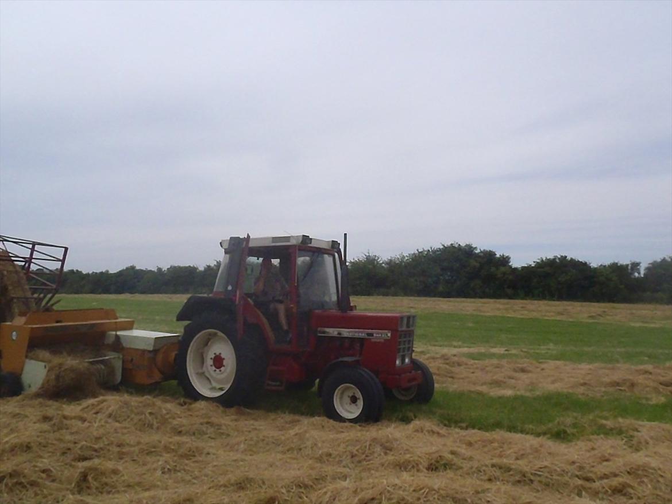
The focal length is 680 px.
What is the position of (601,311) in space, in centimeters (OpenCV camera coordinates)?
(1172, 265, 3016)

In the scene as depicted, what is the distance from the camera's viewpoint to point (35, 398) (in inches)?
295

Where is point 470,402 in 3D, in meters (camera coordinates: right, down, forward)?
(1.65, 1.85, 8.41)

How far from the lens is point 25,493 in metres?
4.77

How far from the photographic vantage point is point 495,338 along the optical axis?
18.2 m

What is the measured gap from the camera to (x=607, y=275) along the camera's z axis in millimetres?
43500

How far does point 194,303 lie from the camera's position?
8.39 metres

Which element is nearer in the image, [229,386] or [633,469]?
[633,469]

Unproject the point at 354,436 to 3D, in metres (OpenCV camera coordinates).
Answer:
(0.17, 1.64, 6.07)

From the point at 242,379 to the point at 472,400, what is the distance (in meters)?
2.89

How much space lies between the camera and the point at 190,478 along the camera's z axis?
5.19 metres

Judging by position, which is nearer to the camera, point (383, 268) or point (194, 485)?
point (194, 485)

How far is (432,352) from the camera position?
1355cm

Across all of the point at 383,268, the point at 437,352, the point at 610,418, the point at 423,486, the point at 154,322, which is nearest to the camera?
the point at 423,486

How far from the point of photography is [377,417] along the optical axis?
715cm

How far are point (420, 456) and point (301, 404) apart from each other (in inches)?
119

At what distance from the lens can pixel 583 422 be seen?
7250mm

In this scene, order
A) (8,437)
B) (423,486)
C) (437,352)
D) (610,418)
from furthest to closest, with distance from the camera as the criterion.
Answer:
(437,352) > (610,418) > (8,437) > (423,486)

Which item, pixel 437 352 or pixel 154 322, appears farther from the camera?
pixel 154 322

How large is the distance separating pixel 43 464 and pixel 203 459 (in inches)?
48.1

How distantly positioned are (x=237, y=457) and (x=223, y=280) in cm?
309

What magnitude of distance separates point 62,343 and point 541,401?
6.00m

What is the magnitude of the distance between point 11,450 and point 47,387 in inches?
84.0
